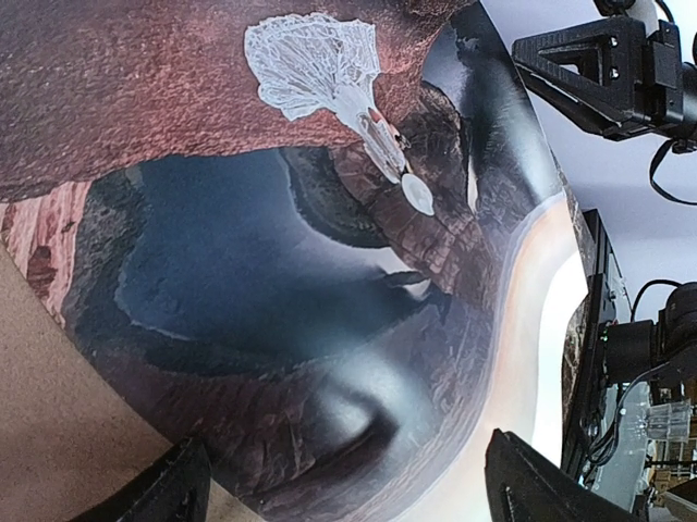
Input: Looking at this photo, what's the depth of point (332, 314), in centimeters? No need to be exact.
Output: About 13 cm.
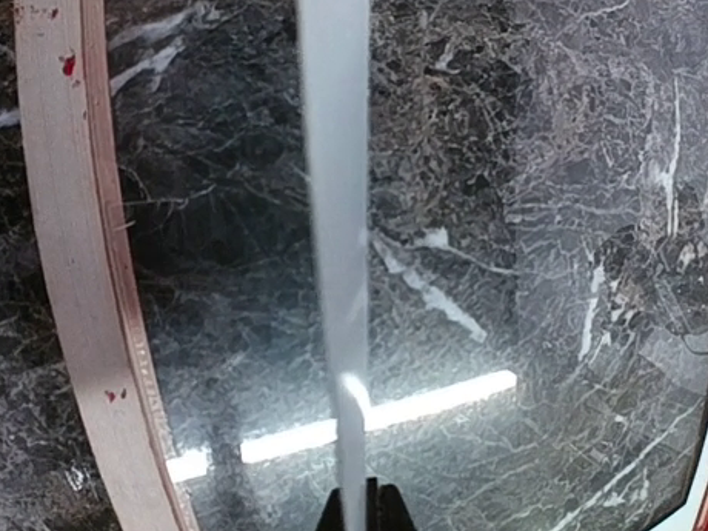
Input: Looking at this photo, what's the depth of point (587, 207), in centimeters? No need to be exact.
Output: About 18 cm.
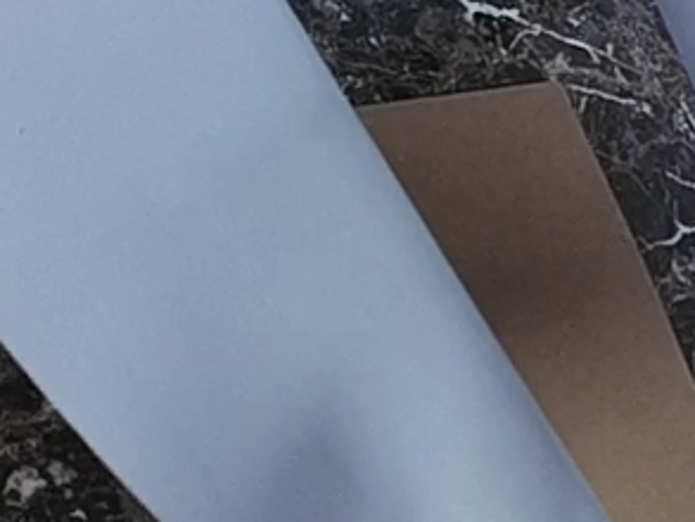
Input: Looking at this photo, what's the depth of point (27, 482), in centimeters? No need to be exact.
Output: About 27 cm.
